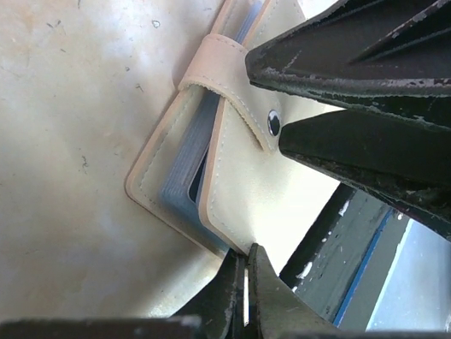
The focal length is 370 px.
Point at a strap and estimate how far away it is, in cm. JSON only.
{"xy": [218, 68], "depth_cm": 12.3}
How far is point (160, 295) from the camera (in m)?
0.13
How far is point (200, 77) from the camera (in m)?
0.12
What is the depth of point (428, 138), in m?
0.13
